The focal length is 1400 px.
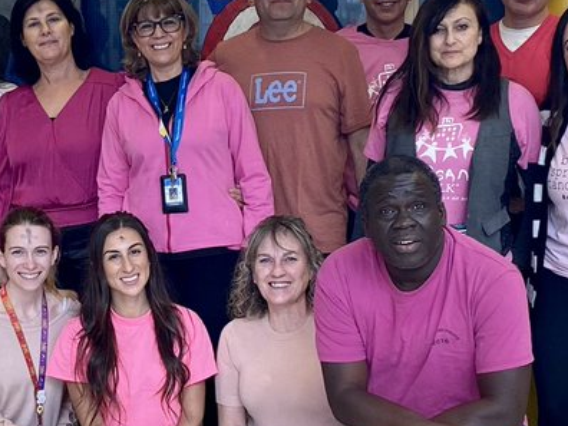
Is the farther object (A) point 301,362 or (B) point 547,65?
(B) point 547,65

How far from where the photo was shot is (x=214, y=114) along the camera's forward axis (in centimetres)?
380

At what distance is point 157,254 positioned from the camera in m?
3.61

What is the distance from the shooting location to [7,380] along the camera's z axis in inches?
139

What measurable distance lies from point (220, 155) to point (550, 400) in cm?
110

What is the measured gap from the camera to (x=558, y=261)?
383cm

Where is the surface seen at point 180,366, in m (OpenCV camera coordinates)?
(-0.26, 0.38, 3.48)

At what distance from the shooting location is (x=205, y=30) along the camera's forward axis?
4911 millimetres

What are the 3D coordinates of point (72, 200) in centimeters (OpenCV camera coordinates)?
(-59, -4, 388)

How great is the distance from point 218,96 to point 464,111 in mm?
640

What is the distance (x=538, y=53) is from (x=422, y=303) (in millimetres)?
1250

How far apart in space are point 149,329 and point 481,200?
0.94 meters

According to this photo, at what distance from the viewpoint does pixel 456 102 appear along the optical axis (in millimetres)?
3778

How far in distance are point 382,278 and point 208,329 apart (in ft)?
2.68

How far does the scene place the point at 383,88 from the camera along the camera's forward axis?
3.90 m

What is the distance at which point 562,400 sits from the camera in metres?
3.87

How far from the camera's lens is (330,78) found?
13.0 ft

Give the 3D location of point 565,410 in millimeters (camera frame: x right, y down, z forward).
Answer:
(744, 533, 3889)

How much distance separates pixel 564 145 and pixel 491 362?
93 centimetres
